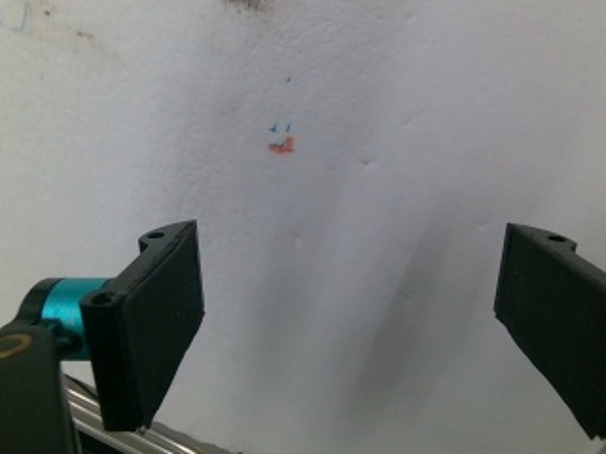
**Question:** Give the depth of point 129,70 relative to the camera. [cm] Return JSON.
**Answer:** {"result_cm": 14.9}

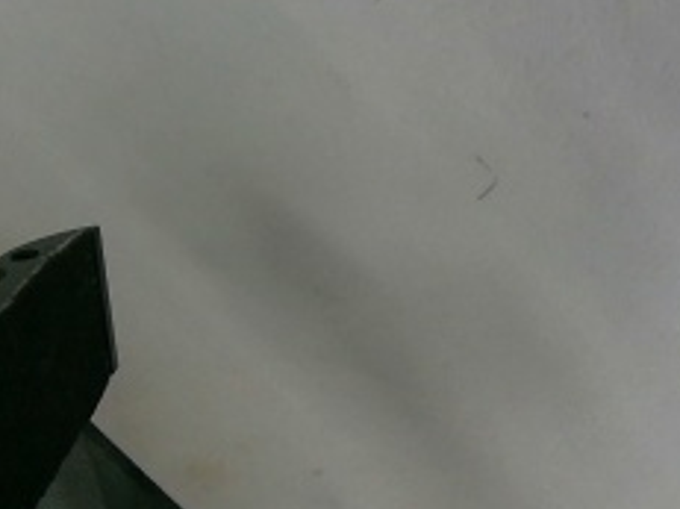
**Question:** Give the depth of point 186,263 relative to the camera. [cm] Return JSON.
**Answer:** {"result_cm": 13.0}

